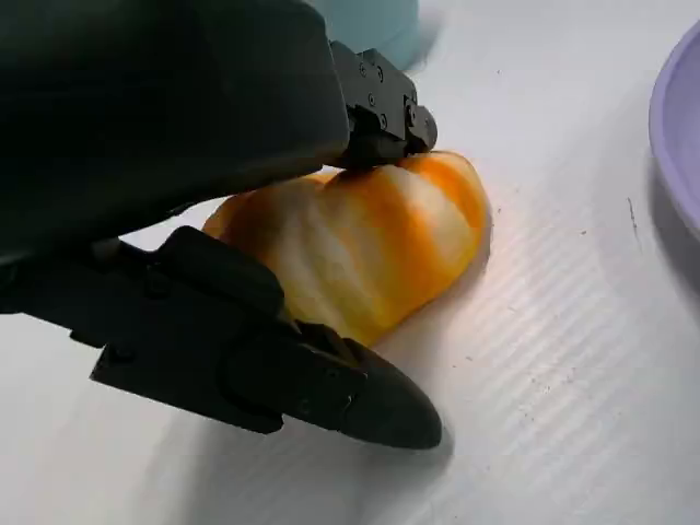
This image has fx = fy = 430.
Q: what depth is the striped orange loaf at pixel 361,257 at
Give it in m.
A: about 0.123 m
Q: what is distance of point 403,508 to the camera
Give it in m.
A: about 0.111 m
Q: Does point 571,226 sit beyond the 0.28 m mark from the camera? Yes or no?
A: no
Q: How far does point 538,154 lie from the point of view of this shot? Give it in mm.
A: about 165 mm
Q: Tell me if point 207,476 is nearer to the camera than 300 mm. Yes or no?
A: yes
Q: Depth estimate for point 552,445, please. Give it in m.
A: about 0.104 m
